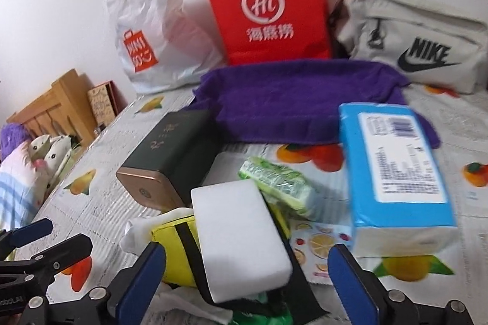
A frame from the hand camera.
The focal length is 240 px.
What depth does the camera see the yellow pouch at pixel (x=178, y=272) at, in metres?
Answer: approximately 0.159 metres
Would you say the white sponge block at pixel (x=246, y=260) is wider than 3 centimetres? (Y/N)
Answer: Y
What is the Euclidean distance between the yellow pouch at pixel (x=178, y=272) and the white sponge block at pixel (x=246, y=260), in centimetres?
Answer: approximately 5.7 centimetres
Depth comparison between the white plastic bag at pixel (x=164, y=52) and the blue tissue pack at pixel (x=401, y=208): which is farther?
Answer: the white plastic bag
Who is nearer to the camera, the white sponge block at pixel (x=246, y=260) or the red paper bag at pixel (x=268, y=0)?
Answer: the white sponge block
